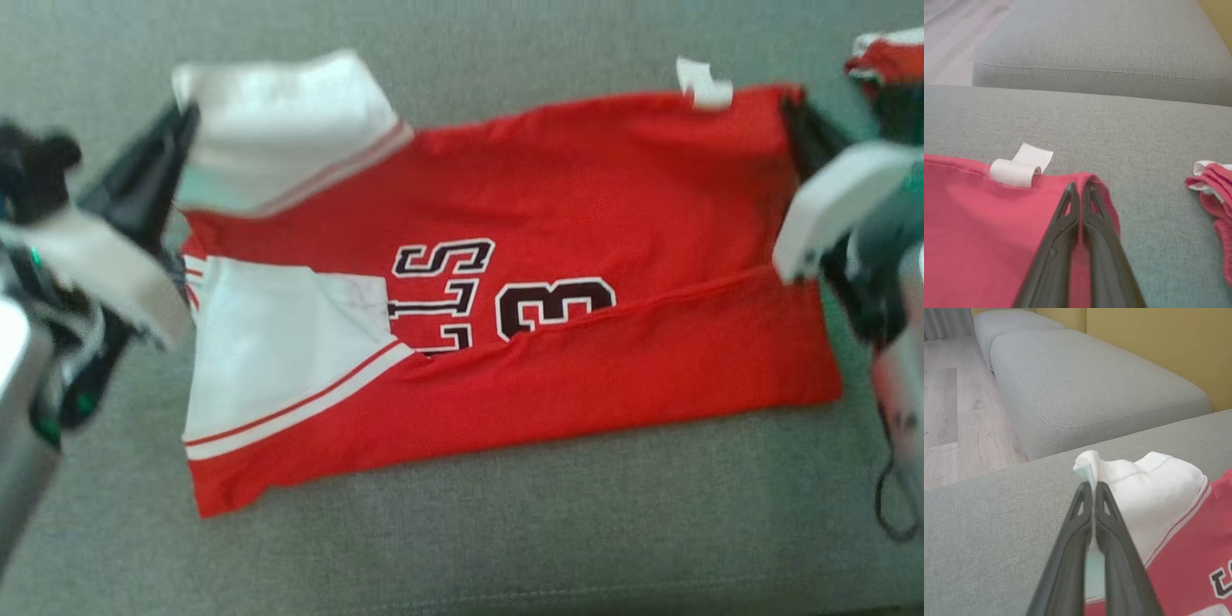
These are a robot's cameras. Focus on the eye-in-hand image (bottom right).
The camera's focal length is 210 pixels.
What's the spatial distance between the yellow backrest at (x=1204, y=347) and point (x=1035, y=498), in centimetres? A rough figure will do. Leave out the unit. 74
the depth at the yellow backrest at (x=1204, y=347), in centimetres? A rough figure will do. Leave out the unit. 66
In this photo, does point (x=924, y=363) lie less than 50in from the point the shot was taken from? No.
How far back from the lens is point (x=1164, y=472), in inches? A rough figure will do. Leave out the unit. 6
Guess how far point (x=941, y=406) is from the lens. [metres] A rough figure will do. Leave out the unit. 1.31
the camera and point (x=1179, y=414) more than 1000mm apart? No.
